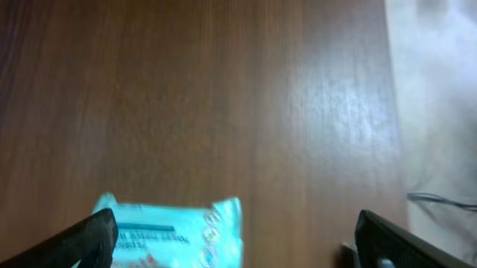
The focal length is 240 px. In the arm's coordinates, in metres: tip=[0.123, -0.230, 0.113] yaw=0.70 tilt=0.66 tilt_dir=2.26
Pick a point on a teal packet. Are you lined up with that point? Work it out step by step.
Teal packet: at (171, 237)
Spot straight below the gripper: (235, 205)
Gap right in the picture ≈ -0.044 m
Gap up in the picture ≈ -0.019 m
Picture right, in the arm's axes = (cos(yaw), sin(yaw)) = (cos(0.70), sin(0.70)) = (0.765, 0.644)
Picture up, in the arm's axes = (-sin(yaw), cos(yaw)) = (-0.644, 0.765)
Move = gap right × picture right + gap up × picture up = -0.044 × (0.765, 0.644) + (-0.019) × (-0.644, 0.765) = (-0.021, -0.043) m
Goal = tip + move = (0.123, -0.230) + (-0.021, -0.043) = (0.102, -0.273) m
Length of the move = √((-0.021)² + (-0.043)²) = 0.048 m
Lined up (within 0.02 m)? 0.048 ≥ 0.02, so no
